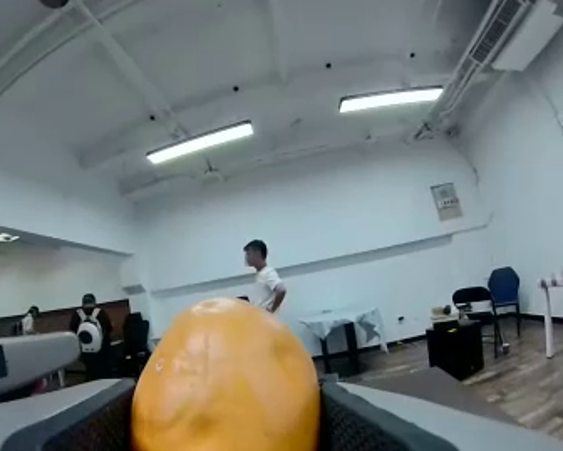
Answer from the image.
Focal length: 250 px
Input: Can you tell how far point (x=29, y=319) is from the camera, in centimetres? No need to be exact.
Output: Its depth is about 309 cm.
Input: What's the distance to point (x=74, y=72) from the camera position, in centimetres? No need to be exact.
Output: Roughly 199 cm from the viewpoint.
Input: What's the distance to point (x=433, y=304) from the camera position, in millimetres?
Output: Depth: 3846 mm.
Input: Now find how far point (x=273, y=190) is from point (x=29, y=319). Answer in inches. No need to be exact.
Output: That's roughly 206 in.
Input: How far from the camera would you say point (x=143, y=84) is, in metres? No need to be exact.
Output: 2.41 m from the camera.
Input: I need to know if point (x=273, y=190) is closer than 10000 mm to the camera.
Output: yes
